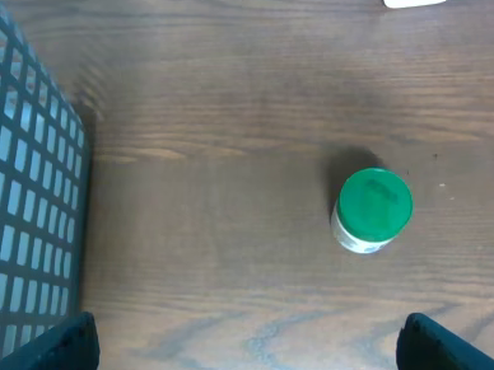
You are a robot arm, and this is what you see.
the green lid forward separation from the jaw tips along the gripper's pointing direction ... 25.9 cm
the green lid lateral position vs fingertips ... 11.8 cm to the right
